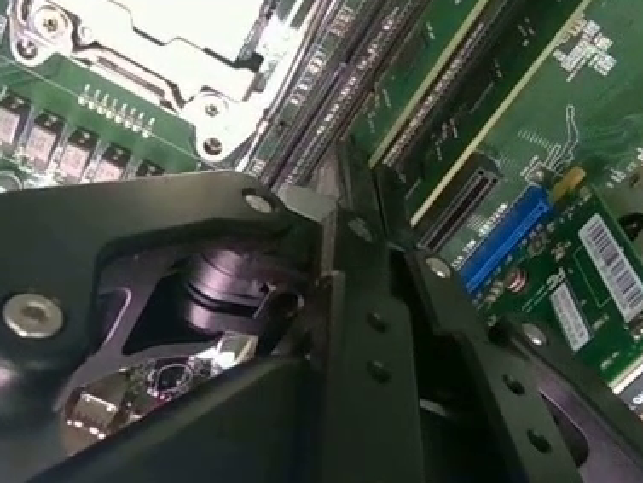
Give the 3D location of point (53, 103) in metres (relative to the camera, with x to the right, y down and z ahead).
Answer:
(-0.075, -0.039, 0.187)

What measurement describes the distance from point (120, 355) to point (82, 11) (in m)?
0.100

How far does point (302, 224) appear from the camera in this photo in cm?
12.7

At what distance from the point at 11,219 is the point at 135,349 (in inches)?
1.30

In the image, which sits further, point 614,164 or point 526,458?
point 614,164

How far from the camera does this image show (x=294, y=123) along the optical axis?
0.186 m

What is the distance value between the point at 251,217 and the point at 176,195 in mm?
14

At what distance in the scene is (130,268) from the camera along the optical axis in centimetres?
9.3

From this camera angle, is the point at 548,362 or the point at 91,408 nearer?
the point at 548,362

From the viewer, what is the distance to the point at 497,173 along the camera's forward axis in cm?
18.4

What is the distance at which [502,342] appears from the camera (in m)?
0.119

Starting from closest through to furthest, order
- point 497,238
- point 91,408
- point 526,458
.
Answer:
point 526,458, point 497,238, point 91,408

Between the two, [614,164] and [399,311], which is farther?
[614,164]

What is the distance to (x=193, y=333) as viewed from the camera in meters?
0.115

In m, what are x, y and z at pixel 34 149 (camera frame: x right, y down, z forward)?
(-0.081, -0.026, 0.188)

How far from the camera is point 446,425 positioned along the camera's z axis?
0.096 m

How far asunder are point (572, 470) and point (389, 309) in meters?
0.033

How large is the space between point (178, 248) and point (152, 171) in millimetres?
104

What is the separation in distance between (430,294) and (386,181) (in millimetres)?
46

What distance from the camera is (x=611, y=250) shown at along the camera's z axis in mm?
155

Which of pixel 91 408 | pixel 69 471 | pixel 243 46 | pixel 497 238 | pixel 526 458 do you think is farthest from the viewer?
pixel 91 408

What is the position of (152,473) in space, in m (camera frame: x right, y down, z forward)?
(-0.016, 0.023, 0.066)

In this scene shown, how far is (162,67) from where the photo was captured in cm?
17.3
